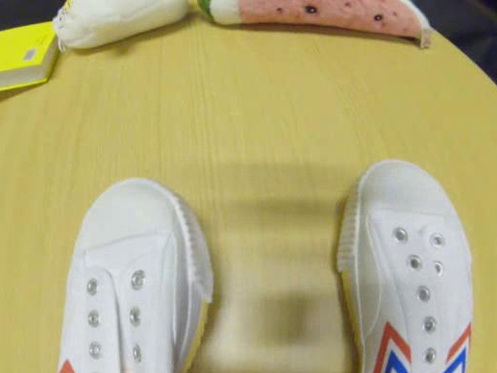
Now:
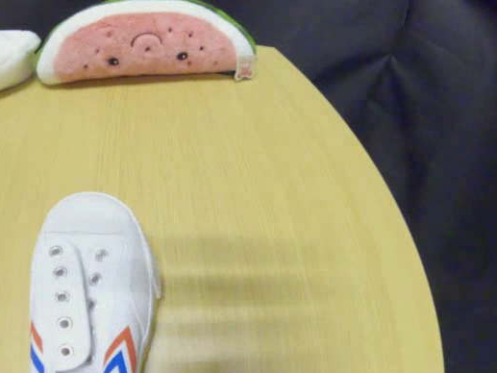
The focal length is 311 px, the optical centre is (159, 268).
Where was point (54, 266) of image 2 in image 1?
[402, 263]
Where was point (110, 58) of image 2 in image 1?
[307, 5]
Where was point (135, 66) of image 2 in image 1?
[333, 18]
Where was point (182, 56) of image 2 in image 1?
[377, 17]
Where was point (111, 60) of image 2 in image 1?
[308, 7]
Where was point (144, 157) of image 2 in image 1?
[396, 126]
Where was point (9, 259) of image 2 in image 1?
[294, 238]
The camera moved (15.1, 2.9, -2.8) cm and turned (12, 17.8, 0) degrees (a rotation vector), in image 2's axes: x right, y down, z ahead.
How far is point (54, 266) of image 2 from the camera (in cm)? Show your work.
Match in image 1: (402, 263)
Lens distortion: too large to triangulate
Depth ≈ 18.6 cm
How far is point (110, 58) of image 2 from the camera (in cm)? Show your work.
Match in image 1: (307, 5)
Lens distortion: too large to triangulate
Depth ≈ 29.6 cm
